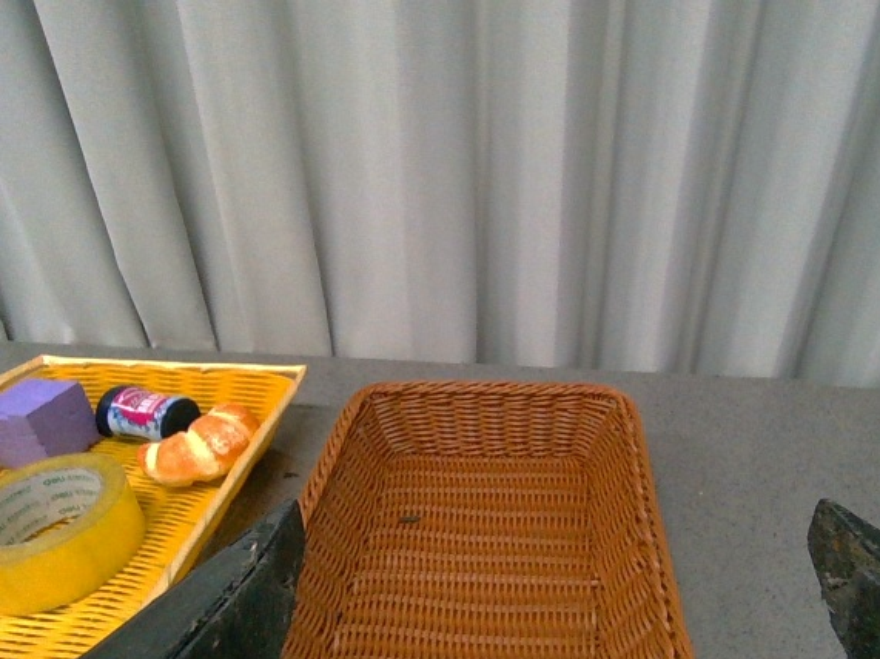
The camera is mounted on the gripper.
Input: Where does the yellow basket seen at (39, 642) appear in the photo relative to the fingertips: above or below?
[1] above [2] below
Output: 2
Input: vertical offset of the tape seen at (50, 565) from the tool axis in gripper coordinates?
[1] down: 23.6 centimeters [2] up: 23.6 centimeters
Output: 1
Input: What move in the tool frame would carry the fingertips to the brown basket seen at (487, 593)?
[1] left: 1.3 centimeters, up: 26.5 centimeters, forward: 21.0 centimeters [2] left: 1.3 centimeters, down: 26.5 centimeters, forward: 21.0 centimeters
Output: 2
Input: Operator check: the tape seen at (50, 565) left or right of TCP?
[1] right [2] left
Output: 2
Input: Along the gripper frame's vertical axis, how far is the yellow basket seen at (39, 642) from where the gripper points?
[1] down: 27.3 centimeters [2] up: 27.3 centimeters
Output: 1
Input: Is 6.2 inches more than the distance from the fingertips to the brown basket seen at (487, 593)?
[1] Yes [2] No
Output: 2
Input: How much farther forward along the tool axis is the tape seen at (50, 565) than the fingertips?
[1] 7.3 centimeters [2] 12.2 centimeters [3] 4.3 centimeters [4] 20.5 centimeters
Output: 4
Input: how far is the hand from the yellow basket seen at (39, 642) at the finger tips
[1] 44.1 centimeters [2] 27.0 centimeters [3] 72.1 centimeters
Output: 1
